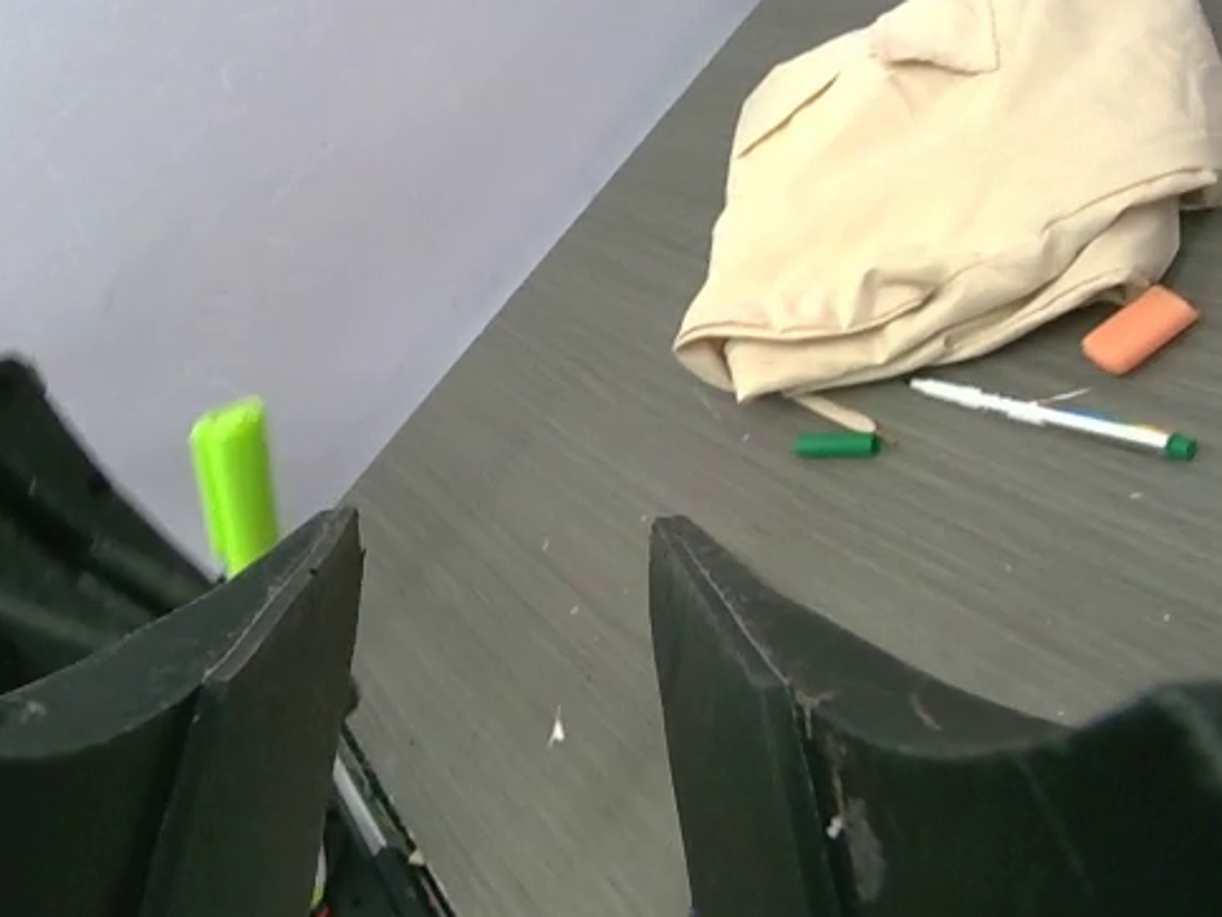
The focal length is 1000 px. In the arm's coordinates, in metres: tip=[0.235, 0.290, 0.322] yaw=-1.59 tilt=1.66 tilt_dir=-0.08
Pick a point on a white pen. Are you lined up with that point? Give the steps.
White pen: at (1172, 445)
Going straight down, the gripper lands: below the picture
Offset right in the picture ≈ 0.113 m
Offset up in the picture ≈ 0.180 m
Picture right, in the arm's axes = (cos(yaw), sin(yaw)) = (cos(-1.59), sin(-1.59)) = (-0.019, -1.000)
Picture up, in the arm's axes = (-sin(yaw), cos(yaw)) = (1.000, -0.019)
Move = offset right * picture right + offset up * picture up = 0.113 * (-0.019, -1.000) + 0.180 * (1.000, -0.019) = (0.178, -0.116) m
New position = tip + move = (0.235, 0.290) + (0.178, -0.116) = (0.413, 0.174) m
Distance to move = sqrt(0.178^2 + (-0.116)^2) = 0.212 m
Lined up (within 0.02 m)? 0.212 >= 0.02, so no
